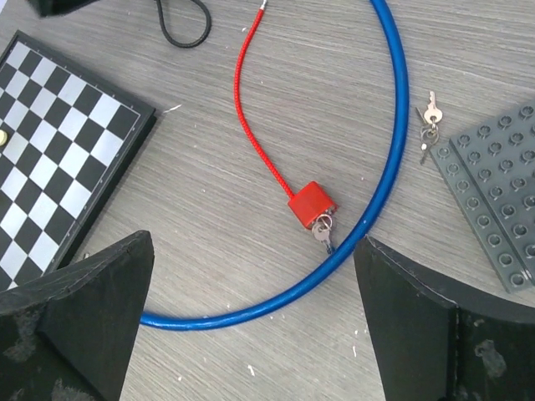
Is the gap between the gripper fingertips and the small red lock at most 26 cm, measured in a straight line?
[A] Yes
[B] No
A
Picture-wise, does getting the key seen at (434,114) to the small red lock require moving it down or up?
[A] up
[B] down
B
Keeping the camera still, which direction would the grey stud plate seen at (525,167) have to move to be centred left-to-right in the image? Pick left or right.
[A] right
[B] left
B
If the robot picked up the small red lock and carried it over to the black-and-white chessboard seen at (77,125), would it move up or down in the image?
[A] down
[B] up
B
